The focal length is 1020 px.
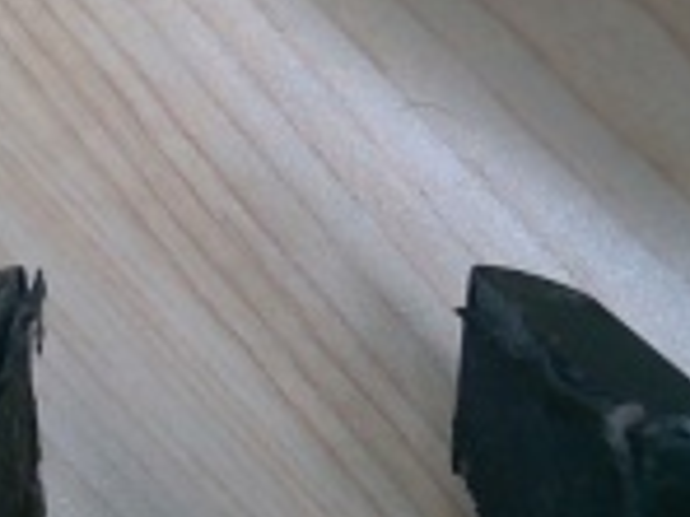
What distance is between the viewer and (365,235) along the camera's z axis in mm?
139

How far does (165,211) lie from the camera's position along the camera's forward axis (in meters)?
0.145

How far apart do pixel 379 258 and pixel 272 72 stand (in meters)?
0.032

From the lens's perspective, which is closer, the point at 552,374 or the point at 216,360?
the point at 552,374

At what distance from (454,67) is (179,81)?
39 millimetres

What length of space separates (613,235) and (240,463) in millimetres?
55

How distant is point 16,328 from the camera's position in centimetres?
8.9

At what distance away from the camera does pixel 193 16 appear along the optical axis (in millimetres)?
151

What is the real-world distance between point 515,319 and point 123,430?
6.7cm

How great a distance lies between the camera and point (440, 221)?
0.137 m

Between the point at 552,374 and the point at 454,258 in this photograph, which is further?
the point at 454,258

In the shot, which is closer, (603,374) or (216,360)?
(603,374)

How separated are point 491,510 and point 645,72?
0.066m

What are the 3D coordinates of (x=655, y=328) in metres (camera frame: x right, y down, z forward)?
(0.036, 0.009, 0.130)

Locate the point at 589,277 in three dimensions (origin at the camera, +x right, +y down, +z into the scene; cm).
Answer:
(2.9, 0.2, 13.3)

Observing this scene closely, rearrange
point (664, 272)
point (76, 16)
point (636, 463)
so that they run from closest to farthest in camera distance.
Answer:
point (636, 463) < point (664, 272) < point (76, 16)

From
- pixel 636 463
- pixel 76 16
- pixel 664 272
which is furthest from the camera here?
pixel 76 16

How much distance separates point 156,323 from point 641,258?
0.063 metres

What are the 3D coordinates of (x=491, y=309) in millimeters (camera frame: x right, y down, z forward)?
(13, 5, 98)

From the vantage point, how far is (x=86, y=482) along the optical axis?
0.138 meters

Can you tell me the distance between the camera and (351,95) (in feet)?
0.471

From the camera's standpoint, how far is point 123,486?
13.7 cm

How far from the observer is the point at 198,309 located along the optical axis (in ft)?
0.461
